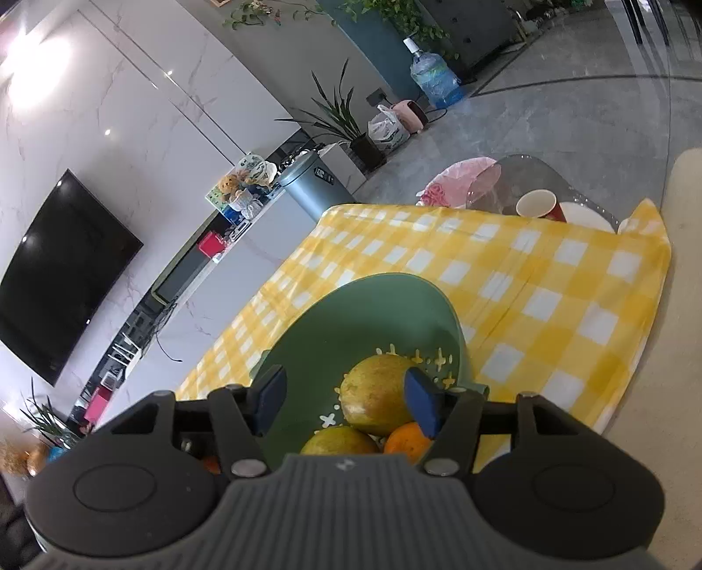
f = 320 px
the spot at (305,37) or the spot at (623,275) farther away	the spot at (305,37)
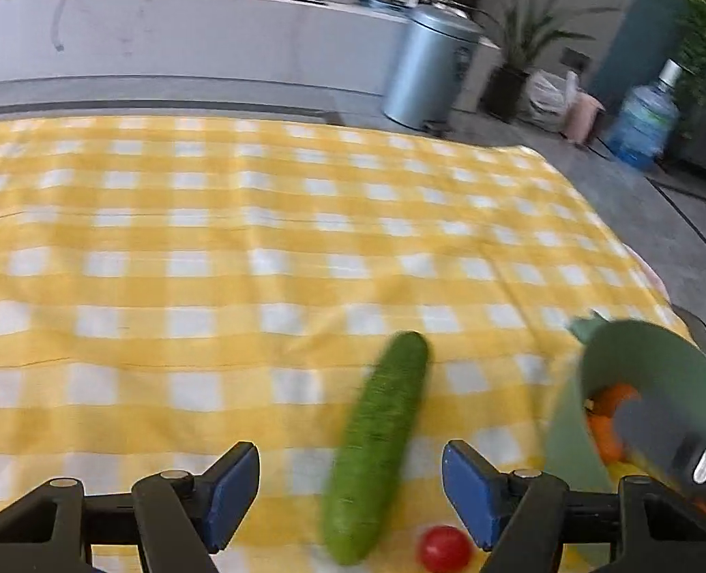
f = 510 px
the spot at (209,395) or the spot at (653,555) farther away	the spot at (209,395)
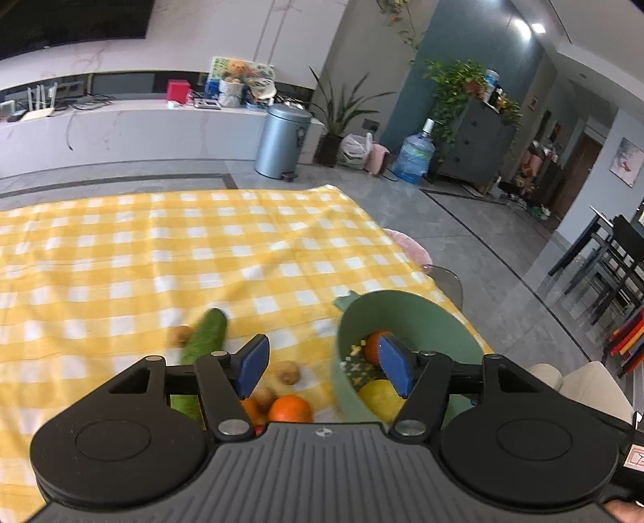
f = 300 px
the spot at (75,252) or the spot at (502,374) farther away	the spot at (75,252)
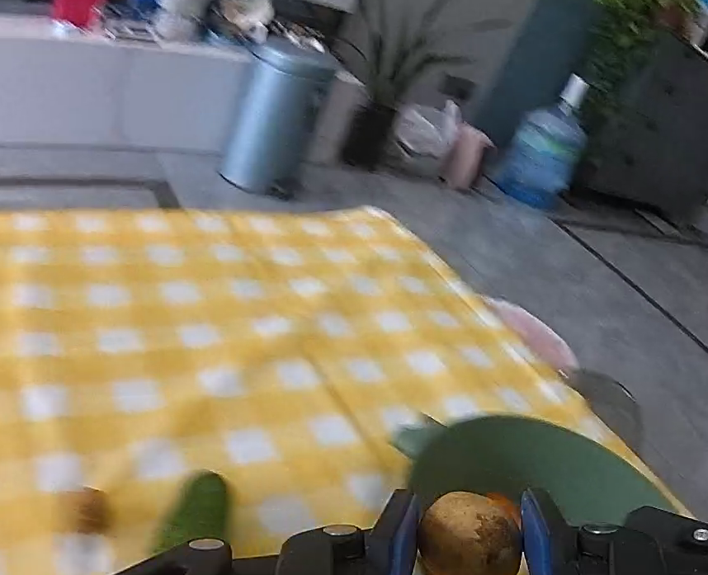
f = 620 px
the spot at (127,562) or the spot at (236,187) farther away	the spot at (236,187)
